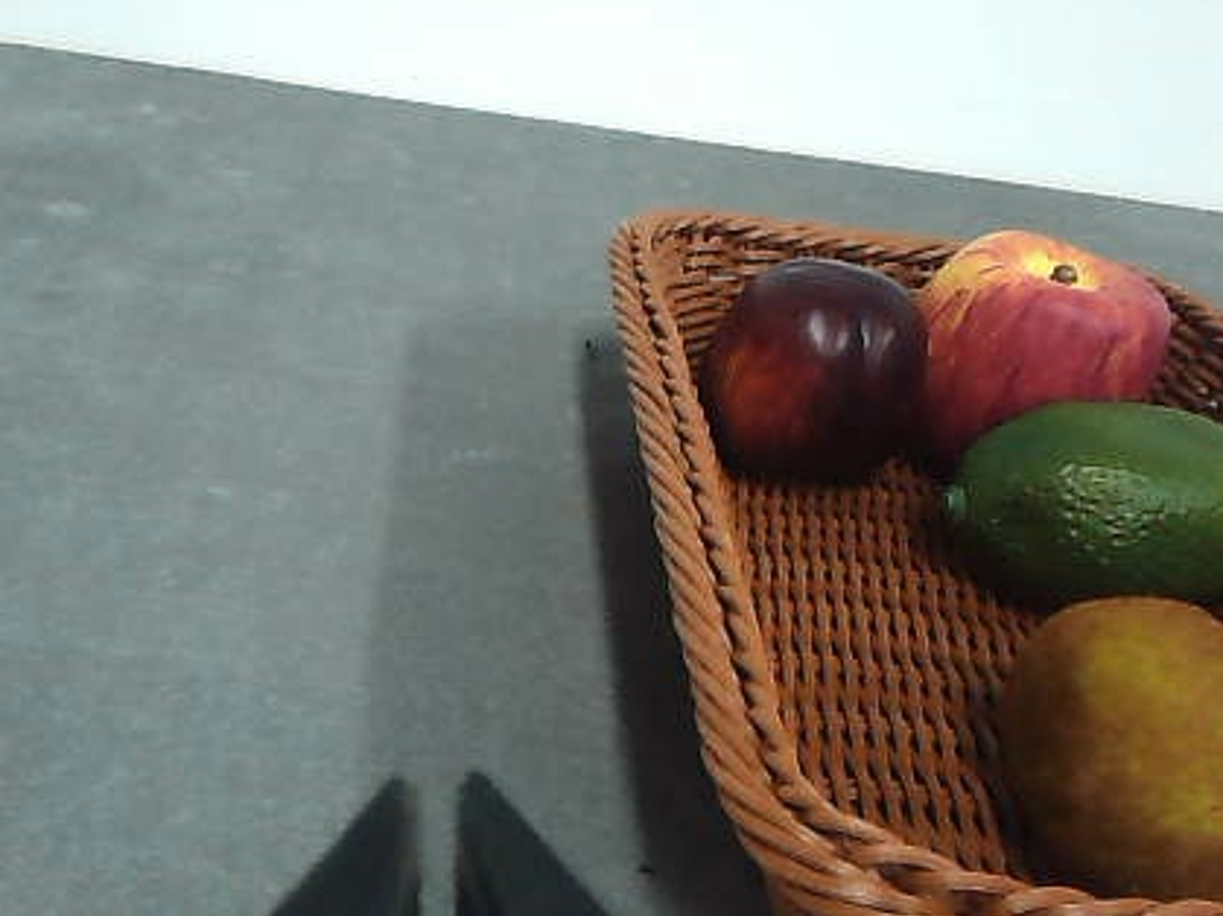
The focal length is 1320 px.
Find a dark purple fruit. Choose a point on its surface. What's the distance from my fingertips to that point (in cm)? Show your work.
Where the fingertips would meet: pixel (449, 816), depth ≈ 12.3 cm
Dark purple fruit: pixel (818, 369), depth ≈ 36.8 cm
Forward = object depth - fingertip depth = 36.8 - 12.3 = 24.5 cm
Right of the fingertips ≈ 10.4 cm
Down from the fingertips ≈ -6.6 cm
Straight-line distance = sqrt(forward^2 + right^2 + down^2) = sqrt(24.5^2 + 10.4^2 + (-6.6)^2) = 27.4 cm
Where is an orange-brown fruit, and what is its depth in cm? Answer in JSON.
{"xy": [1174, 748], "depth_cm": 25.0}
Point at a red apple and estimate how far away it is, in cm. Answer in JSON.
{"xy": [1037, 328], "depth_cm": 37.0}
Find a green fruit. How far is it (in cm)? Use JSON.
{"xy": [1116, 500], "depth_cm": 33.1}
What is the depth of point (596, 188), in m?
0.637
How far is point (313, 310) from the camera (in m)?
0.481
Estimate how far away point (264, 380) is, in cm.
43.1
